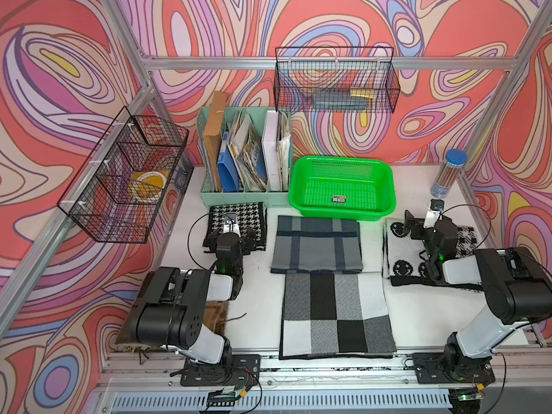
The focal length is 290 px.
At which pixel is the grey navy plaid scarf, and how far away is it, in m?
(312, 244), 0.966 m
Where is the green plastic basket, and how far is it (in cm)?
(325, 188), 114.3 cm
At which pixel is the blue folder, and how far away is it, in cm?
(228, 179), 98.4 cm
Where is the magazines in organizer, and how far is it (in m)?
(247, 147), 0.982 m
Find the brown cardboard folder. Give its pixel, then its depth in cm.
(214, 131), 85.7 cm
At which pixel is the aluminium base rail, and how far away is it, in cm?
(294, 386), 73.1 cm
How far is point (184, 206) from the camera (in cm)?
109.8
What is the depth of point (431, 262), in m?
0.761
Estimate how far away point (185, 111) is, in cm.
106.6
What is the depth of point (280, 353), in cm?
75.9
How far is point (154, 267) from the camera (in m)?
0.989
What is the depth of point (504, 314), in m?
0.481
